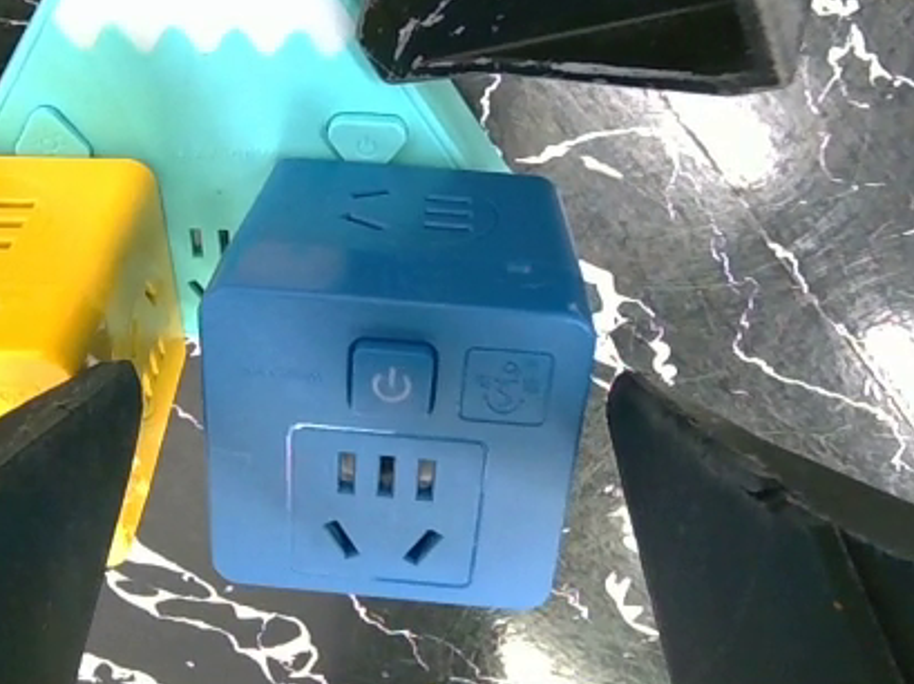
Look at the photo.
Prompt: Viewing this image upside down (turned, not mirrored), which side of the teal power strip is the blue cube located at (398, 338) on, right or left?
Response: left

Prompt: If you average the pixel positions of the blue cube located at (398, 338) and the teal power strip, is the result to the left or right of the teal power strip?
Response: right

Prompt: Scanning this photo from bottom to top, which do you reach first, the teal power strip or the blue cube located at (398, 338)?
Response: the blue cube

